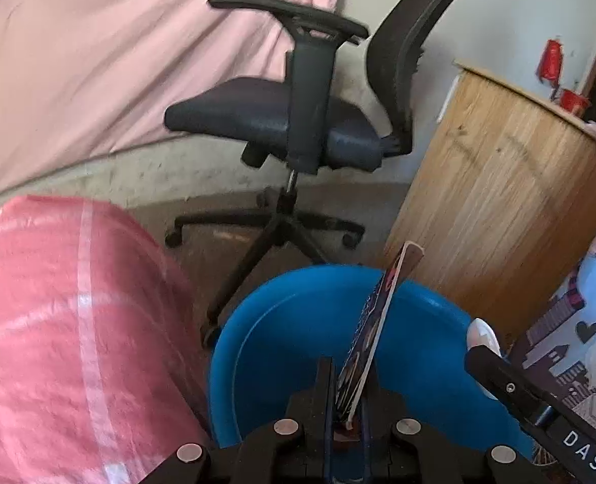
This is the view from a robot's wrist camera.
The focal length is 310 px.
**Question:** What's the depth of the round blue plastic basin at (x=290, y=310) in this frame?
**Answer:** ~0.264 m

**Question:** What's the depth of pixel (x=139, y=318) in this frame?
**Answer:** ~0.165 m

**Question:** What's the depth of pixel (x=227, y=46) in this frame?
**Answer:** ~0.829 m

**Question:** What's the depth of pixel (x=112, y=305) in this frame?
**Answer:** ~0.157 m

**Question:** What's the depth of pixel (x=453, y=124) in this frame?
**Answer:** ~0.529 m

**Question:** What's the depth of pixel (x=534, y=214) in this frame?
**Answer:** ~0.416 m

